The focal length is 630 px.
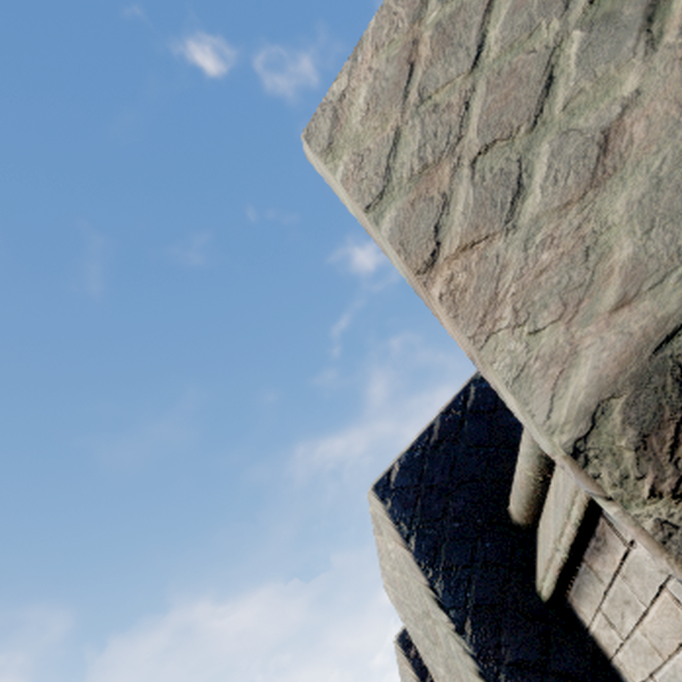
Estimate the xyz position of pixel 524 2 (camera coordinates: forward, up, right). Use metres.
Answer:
(1.33, 0.68, 0.39)

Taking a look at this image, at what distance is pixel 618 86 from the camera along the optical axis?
3.66 feet

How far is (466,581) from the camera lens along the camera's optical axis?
2756 millimetres

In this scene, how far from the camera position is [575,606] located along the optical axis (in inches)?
98.8

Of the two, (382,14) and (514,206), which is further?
(382,14)

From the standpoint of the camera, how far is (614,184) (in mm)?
1073

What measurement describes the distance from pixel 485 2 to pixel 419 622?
117 inches

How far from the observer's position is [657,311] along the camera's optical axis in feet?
3.15

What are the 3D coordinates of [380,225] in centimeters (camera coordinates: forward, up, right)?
(150, 26, 11)

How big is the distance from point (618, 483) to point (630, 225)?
442 millimetres

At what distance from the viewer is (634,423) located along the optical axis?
3.20ft

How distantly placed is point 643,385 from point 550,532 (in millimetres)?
1626

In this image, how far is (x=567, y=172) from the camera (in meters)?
1.15

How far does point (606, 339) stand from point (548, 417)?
0.55ft

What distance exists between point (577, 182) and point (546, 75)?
0.83 ft

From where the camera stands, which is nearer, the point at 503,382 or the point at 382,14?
the point at 503,382

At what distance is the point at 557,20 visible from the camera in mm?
1253

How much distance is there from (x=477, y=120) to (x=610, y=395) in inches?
26.4

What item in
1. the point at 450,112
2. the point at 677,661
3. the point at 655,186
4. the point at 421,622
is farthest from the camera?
the point at 421,622

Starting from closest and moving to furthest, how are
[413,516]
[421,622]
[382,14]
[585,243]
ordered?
[585,243] → [382,14] → [413,516] → [421,622]

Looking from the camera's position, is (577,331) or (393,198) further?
(393,198)

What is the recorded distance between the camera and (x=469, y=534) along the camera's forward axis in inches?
115

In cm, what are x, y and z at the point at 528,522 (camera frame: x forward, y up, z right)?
(279, -86, 90)
